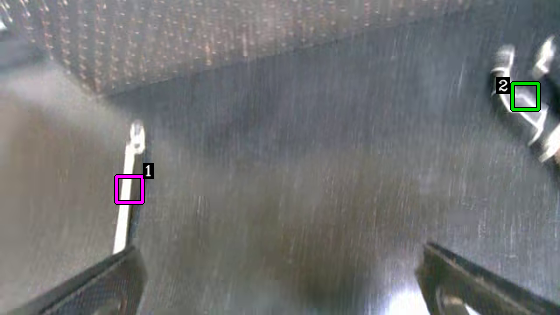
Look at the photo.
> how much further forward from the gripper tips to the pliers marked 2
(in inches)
about 8.2 in
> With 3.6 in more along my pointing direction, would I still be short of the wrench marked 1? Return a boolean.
true
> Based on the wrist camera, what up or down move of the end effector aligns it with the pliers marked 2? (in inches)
0.3 in up
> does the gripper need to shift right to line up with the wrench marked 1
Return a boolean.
false
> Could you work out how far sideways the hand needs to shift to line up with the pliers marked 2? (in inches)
9.4 in to the right
